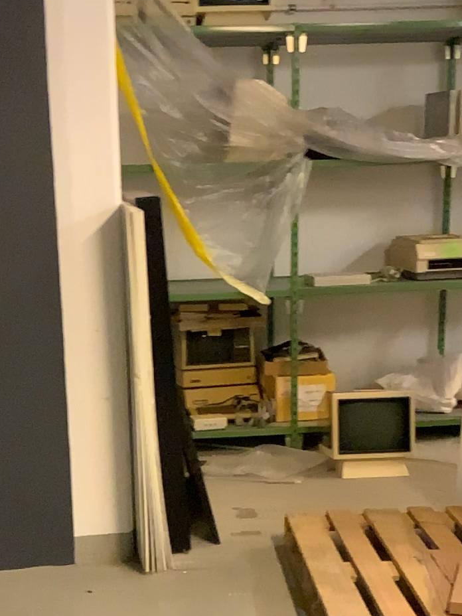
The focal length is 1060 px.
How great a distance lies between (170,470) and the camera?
4228 millimetres

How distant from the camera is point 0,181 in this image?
389cm

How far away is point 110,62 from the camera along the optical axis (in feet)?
12.9

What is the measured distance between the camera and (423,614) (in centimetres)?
328

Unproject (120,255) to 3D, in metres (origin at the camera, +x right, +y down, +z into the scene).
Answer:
(-0.42, -0.19, 4.02)

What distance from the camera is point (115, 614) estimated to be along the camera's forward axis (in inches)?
144

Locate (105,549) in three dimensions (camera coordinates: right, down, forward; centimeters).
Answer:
(-51, 98, 419)

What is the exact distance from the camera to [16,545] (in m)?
4.07

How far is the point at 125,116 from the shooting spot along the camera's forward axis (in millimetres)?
3998

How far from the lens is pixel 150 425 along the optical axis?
409 cm

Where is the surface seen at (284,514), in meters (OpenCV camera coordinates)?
(0.22, 0.86, 4.37)

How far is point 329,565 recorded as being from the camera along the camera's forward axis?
367cm
